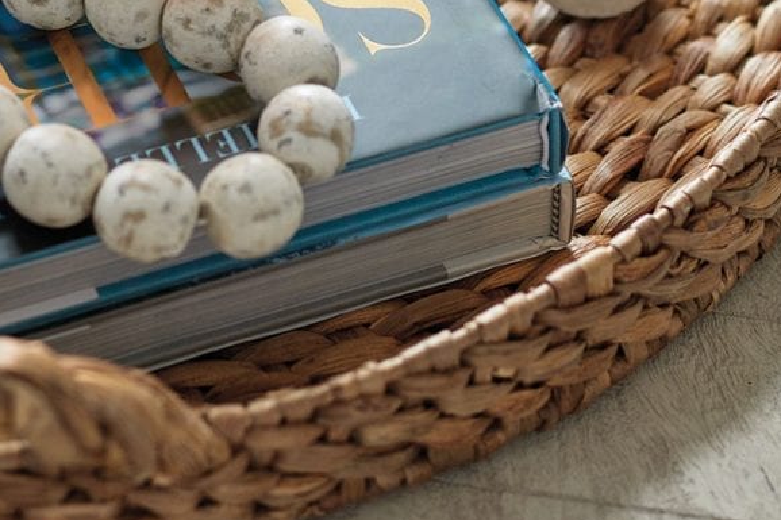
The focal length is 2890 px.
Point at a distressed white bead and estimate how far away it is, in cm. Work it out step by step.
Position in the image: (250, 204)
Edge pixels: (218, 250), (283, 164)
Apparent size = sqrt((283 - 218)^2 + (250 - 164)^2) = 108 px
Actual size ≈ 2.6 cm
Depth = focal length * actual size / apparent size = 2890 * 2.6 / 108 = 69.6 cm
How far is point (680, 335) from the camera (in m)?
0.76
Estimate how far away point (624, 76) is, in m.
0.81
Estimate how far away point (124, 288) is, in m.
0.71
